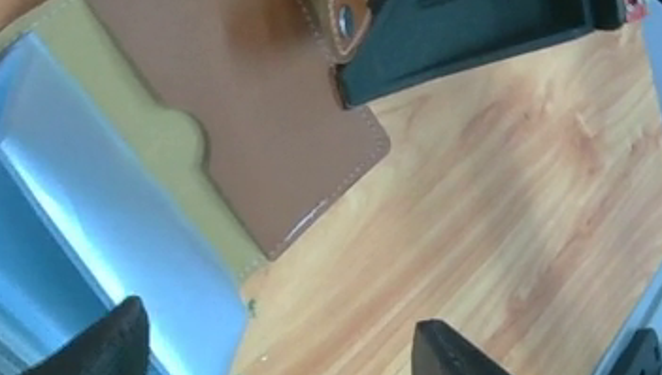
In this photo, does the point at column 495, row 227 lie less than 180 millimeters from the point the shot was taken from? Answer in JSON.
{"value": false}
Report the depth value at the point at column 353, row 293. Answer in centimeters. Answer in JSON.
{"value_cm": 30.4}
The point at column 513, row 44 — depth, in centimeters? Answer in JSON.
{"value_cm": 26.5}
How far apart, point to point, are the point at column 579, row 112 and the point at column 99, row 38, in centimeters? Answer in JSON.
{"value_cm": 35.5}
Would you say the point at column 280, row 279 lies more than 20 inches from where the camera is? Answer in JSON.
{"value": false}
